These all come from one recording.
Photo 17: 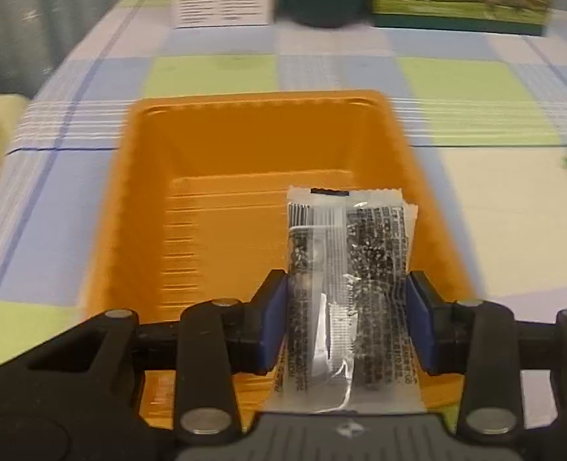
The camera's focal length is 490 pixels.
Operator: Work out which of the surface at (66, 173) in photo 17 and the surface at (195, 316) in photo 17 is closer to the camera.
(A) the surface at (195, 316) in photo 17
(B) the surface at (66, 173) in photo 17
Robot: A
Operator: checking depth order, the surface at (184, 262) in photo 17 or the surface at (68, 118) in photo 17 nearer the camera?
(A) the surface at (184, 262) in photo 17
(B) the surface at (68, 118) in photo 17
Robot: A
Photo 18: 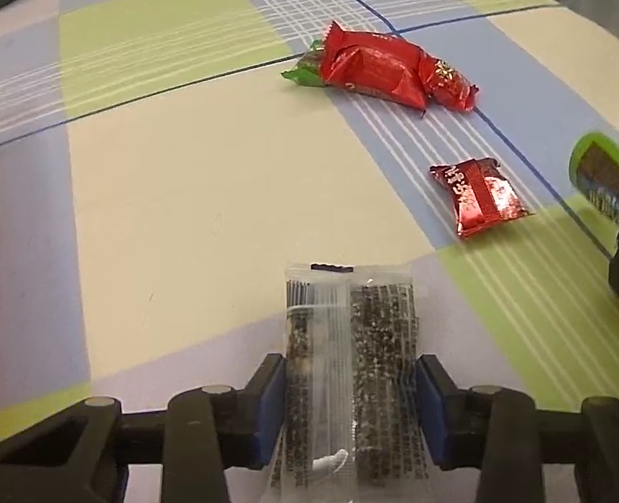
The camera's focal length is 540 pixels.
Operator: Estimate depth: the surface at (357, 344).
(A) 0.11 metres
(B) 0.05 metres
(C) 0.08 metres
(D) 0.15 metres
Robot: D
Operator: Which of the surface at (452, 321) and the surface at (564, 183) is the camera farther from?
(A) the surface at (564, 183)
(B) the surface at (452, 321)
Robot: A
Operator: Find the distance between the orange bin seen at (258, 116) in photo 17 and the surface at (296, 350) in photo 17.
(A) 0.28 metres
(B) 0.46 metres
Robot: A
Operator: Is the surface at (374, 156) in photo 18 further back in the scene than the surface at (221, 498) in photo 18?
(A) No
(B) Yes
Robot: B
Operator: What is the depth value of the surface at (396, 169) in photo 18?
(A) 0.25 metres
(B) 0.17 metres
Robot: A
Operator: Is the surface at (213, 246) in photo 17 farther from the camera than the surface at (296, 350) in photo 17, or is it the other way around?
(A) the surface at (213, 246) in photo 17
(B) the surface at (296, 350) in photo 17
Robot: A
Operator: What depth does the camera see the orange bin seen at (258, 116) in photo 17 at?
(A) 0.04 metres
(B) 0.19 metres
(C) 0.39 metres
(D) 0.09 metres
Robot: C
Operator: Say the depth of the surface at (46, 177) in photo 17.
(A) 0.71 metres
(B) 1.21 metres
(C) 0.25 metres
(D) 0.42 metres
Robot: D
